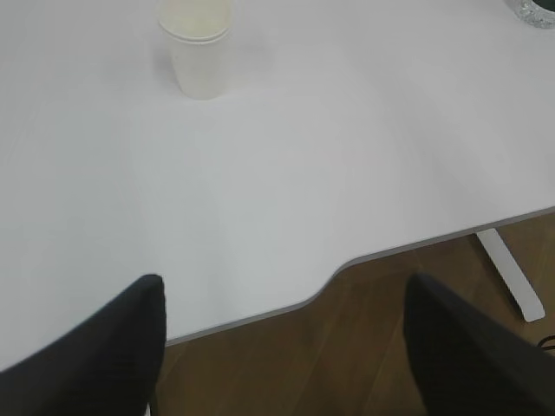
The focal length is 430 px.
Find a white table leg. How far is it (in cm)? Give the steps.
Pixel: (512, 274)
Edges: (502, 279), (521, 268)
Size in the image = sqrt((521 - 502)^2 + (279 - 268)^2) = 22 px
Physical size: about 6.3 cm
Distance from the camera = focal length * physical size / size in the image = 430 * 6.3 / 22 = 123.1 cm
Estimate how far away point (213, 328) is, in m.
0.347
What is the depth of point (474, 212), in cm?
41.7
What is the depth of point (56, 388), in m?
0.071
